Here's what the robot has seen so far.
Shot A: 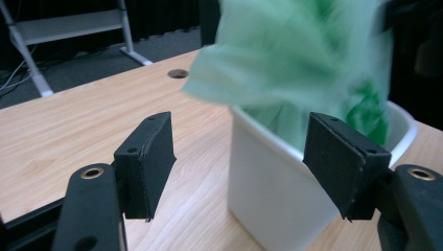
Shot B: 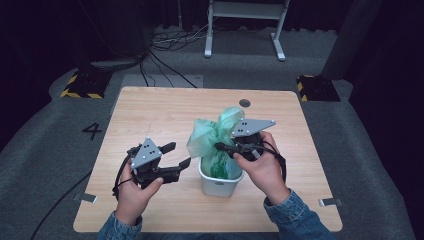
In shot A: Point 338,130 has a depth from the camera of 8.5cm.
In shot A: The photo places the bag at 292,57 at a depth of 15.2cm.
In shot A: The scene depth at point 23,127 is 36.7cm.
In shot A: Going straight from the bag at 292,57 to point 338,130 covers 8.2cm.
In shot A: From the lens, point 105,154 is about 33.4cm away.
